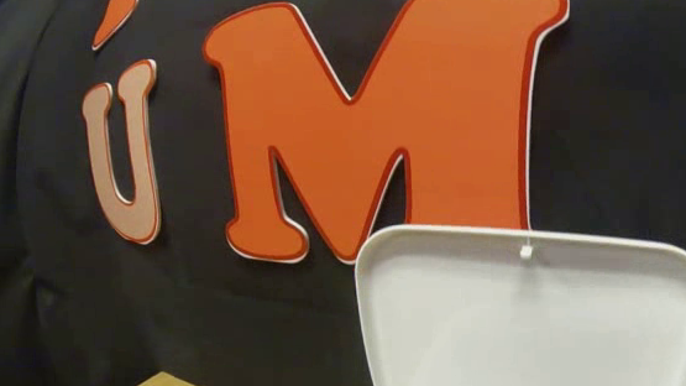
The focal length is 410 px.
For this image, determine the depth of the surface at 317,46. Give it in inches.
13.1 inches
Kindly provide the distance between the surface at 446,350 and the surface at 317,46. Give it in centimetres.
29.3 centimetres
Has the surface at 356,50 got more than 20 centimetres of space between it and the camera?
yes
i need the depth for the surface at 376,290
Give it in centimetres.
20.6 centimetres
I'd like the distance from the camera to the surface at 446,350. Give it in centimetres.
19.0 centimetres
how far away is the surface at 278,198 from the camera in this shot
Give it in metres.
0.395 metres
